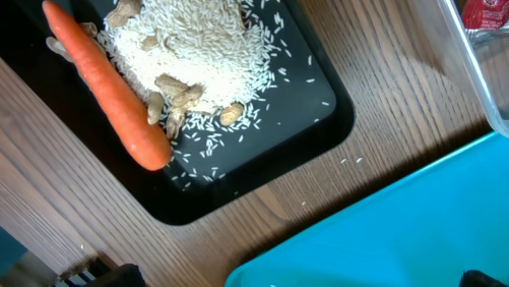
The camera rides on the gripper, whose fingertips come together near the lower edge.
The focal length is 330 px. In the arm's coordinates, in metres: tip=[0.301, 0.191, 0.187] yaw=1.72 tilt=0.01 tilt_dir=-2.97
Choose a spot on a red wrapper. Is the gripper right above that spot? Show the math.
Red wrapper: pixel (499, 3)
Spot straight below the gripper: (301, 106)
Offset right in the picture: about 0.118 m
Offset up in the picture: about 0.075 m
Picture right, in the arm's axes = (cos(yaw), sin(yaw)) = (cos(1.72), sin(1.72)) = (-0.149, 0.989)
Picture up, in the arm's axes = (-sin(yaw), cos(yaw)) = (-0.989, -0.149)
Move = offset right * picture right + offset up * picture up = 0.118 * (-0.149, 0.989) + 0.075 * (-0.989, -0.149) = (-0.092, 0.106) m
Goal = tip + move = (0.301, 0.191) + (-0.092, 0.106) = (0.209, 0.297) m
Distance to move = sqrt((-0.092)^2 + 0.106^2) = 0.140 m
Lined up (within 0.02 m)? 0.140 >= 0.02, so no
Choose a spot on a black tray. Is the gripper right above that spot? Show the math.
Black tray: pixel (316, 108)
Spot straight below the gripper: (301, 106)
Offset right in the picture: about 0.012 m
Offset up in the picture: about -0.002 m
Picture right, in the arm's axes = (cos(yaw), sin(yaw)) = (cos(1.72), sin(1.72)) = (-0.149, 0.989)
Picture up, in the arm's axes = (-sin(yaw), cos(yaw)) = (-0.989, -0.149)
Move = offset right * picture right + offset up * picture up = 0.012 * (-0.149, 0.989) + (-0.002) * (-0.989, -0.149) = (0.000, 0.012) m
Goal = tip + move = (0.301, 0.191) + (0.000, 0.012) = (0.301, 0.203) m
Distance to move = sqrt(0.000^2 + 0.012^2) = 0.012 m
Lined up (within 0.02 m)? 0.012 < 0.02, so yes
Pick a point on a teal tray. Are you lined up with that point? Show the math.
Teal tray: pixel (382, 247)
Spot straight below the gripper: (301, 106)
Offset right in the picture: about 0.082 m
Offset up in the picture: about -0.144 m
Picture right, in the arm's axes = (cos(yaw), sin(yaw)) = (cos(1.72), sin(1.72)) = (-0.149, 0.989)
Picture up, in the arm's axes = (-sin(yaw), cos(yaw)) = (-0.989, -0.149)
Move = offset right * picture right + offset up * picture up = 0.082 * (-0.149, 0.989) + (-0.144) * (-0.989, -0.149) = (0.130, 0.103) m
Goal = tip + move = (0.301, 0.191) + (0.130, 0.103) = (0.431, 0.294) m
Distance to move = sqrt(0.130^2 + 0.103^2) = 0.166 m
Lined up (within 0.02 m)? 0.166 >= 0.02, so no
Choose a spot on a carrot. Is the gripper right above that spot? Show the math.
Carrot: pixel (109, 83)
Spot straight below the gripper: (301, 106)
Offset right in the picture: about -0.141 m
Offset up in the picture: about 0.021 m
Picture right, in the arm's axes = (cos(yaw), sin(yaw)) = (cos(1.72), sin(1.72)) = (-0.149, 0.989)
Picture up, in the arm's axes = (-sin(yaw), cos(yaw)) = (-0.989, -0.149)
Move = offset right * picture right + offset up * picture up = -0.141 * (-0.149, 0.989) + 0.021 * (-0.989, -0.149) = (0.000, -0.143) m
Goal = tip + move = (0.301, 0.191) + (0.000, -0.143) = (0.301, 0.048) m
Distance to move = sqrt(0.000^2 + (-0.143)^2) = 0.143 m
Lined up (within 0.02 m)? 0.143 >= 0.02, so no
